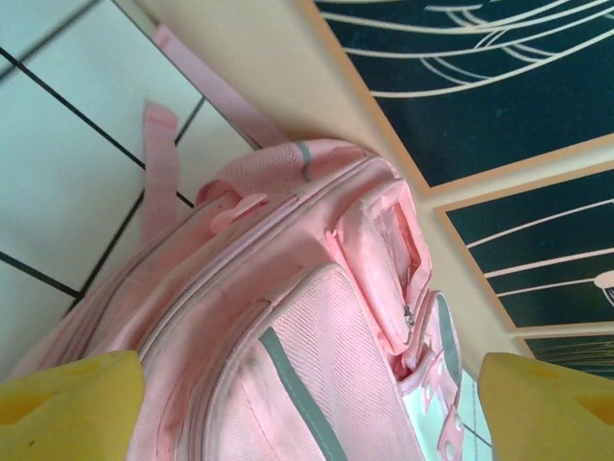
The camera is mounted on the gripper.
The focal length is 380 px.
The strap @ (158, 154) and the spot at pixel (210, 88) differ in depth, and the closer of them is the strap @ (158, 154).
The distance from the camera to the spot at pixel (260, 36) comes out to twelve inches.
The spot at pixel (173, 139) appears at a camera distance of twelve inches.
